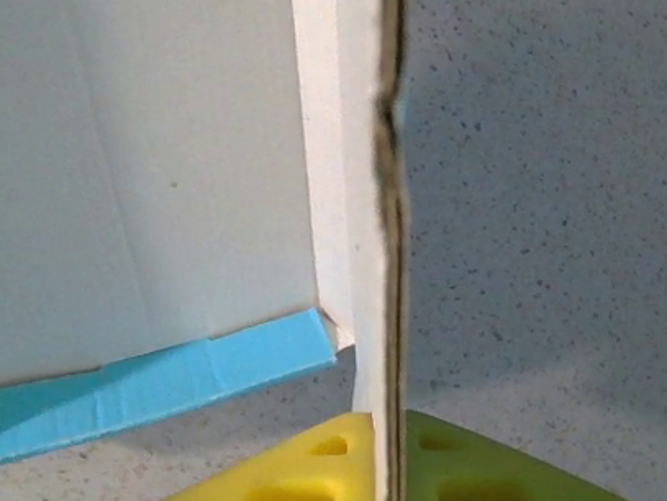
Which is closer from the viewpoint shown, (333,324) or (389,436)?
(389,436)

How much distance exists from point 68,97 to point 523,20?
23.0 centimetres

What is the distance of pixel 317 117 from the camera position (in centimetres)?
21.6

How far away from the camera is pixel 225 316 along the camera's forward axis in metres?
0.246

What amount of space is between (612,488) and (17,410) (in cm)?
32.7

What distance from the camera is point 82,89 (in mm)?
198

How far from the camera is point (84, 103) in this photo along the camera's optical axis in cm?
20.0

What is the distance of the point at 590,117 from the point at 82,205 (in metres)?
0.270

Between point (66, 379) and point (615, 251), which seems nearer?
point (66, 379)

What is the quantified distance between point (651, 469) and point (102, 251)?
35.5 centimetres

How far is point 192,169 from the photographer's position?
218mm

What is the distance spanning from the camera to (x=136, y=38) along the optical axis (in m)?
0.196

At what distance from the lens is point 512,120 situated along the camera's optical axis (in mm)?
324

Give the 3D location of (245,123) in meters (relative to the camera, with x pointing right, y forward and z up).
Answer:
(-0.030, 0.216, 0.043)

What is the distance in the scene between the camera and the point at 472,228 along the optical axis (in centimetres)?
32.0

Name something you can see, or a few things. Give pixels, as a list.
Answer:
- upright cardboard wall (384, 121)

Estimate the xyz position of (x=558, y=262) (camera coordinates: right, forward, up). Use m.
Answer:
(0.124, 0.347, -0.007)

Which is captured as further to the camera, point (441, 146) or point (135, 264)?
point (441, 146)
